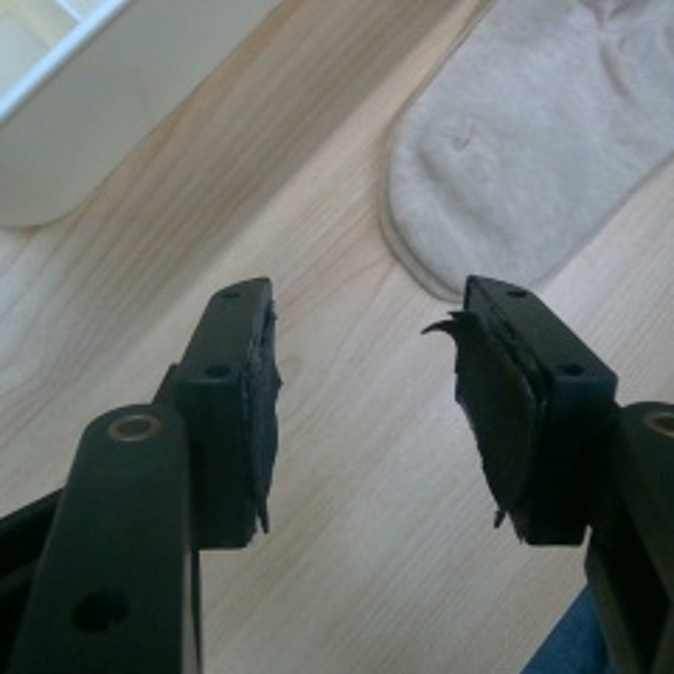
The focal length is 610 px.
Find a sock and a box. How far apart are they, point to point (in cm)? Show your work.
Sock: pixel (560, 105), depth ≈ 21.9 cm
Box: pixel (43, 105), depth ≈ 12.9 cm
Gap in the image plane ≈ 14.9 cm
Depth gap = 21.9 - 12.9 = 9.0 cm
Straight-line distance = √(gap in the image plane² + depth gap²) = √(14.9² + 9.0²) = 17.4 cm
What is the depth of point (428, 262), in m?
0.208
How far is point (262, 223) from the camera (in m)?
0.203
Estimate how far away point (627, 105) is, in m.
0.222
